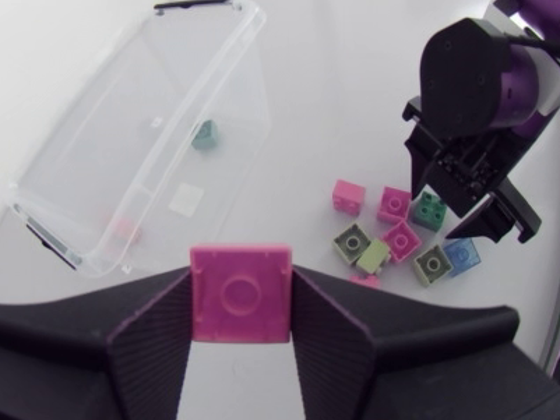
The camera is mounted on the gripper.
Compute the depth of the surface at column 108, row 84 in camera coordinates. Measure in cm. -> 54.4 cm.
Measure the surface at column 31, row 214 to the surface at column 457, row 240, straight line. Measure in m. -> 0.420 m.
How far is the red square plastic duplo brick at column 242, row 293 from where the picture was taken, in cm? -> 9.1 cm.
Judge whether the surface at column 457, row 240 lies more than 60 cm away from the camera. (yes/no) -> No.
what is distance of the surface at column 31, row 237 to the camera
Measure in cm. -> 43.1 cm.
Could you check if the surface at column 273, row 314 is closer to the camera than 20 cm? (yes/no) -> Yes.
